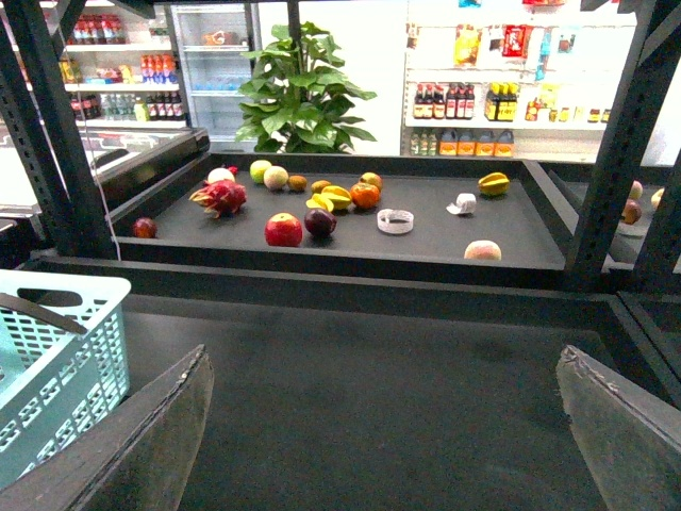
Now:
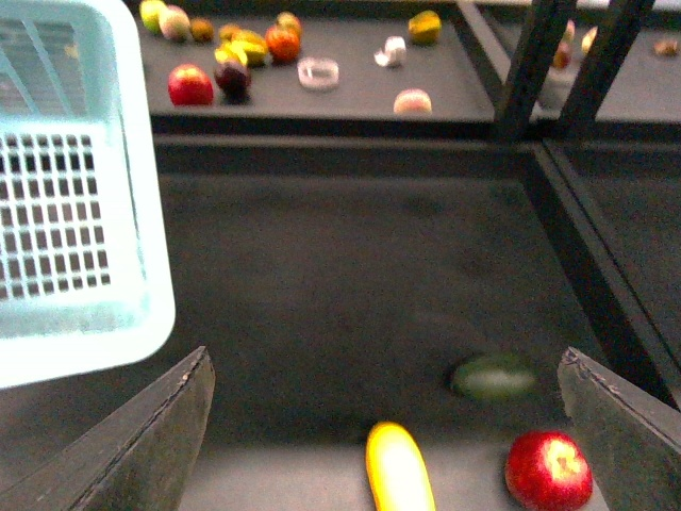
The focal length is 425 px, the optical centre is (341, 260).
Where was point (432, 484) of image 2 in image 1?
out of view
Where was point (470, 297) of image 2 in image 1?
[546, 453]
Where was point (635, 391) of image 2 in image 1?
on the gripper
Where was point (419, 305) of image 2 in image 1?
[490, 455]
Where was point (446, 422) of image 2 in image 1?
out of view
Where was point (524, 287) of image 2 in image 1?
hidden
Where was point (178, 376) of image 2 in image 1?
on the gripper
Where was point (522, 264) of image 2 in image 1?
hidden
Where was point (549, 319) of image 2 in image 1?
hidden
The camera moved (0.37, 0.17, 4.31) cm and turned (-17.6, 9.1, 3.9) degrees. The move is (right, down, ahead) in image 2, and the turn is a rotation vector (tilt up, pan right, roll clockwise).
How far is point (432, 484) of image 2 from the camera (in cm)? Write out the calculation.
In image 1: out of view, so can't triangulate
Depth ≈ 44.0 cm
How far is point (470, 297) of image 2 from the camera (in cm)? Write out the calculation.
In image 1: (546, 453)
Lens distortion: small
Without the rotation = (546, 453) rotated by (17.6, -9.1, -3.9) degrees = (462, 294)
Shift in x = 462 − 470 = -8 px, too small to triangulate
Depth ≈ 61.1 cm
